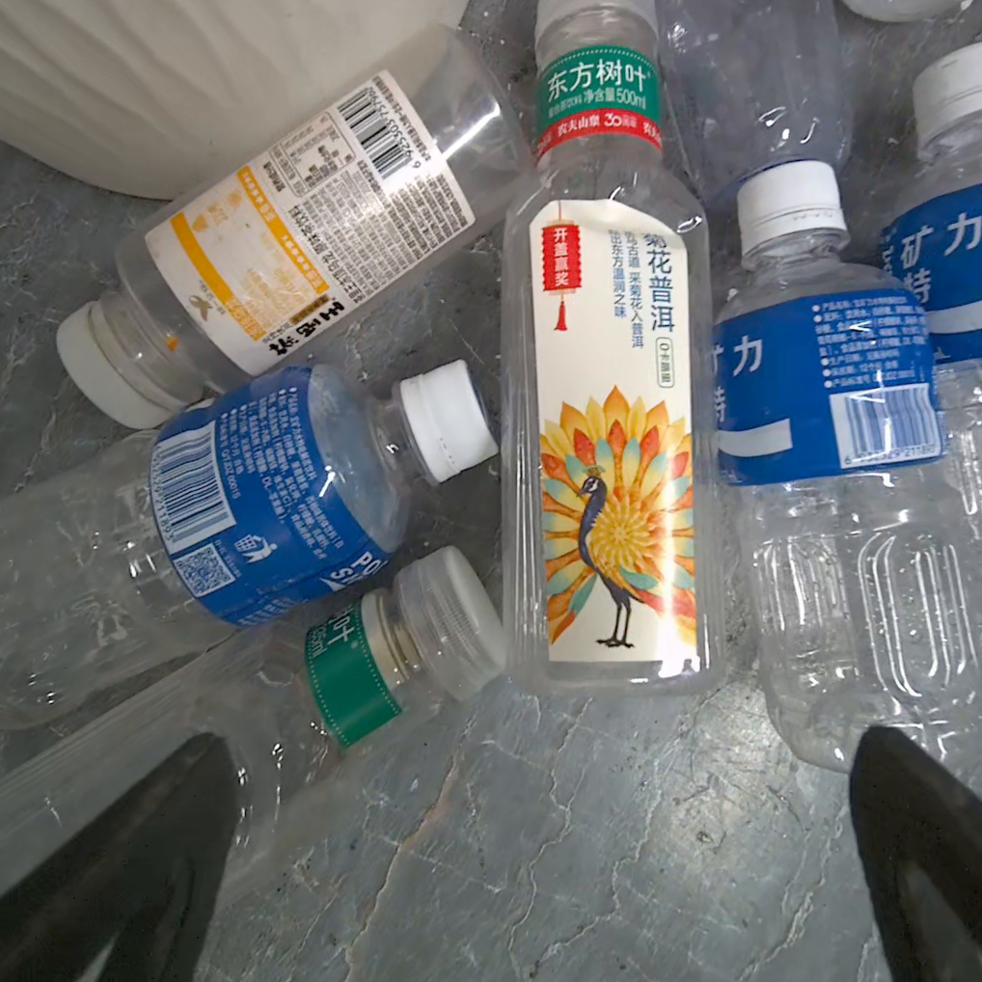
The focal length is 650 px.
Q: Would moving the gripper ahead by 32mm leave its fingertips short of the blue-labelled bottle at pixel (248, 508)?
[1] No [2] Yes
A: [2]
Q: Determine whether the peacock label at pixel (608, 259) lies to the left or right of the gripper fingers in image coordinates.
[1] right [2] left
A: [1]
Q: which way does the peacock label at pixel (608, 259) need to move to get to the blue-labelled bottle at pixel (248, 508)? left or right?
[1] right [2] left
A: [2]
Q: Looking from the blue-labelled bottle at pixel (248, 508) in the image, is the peacock label at pixel (608, 259) up or down?
[1] down [2] up
A: [2]
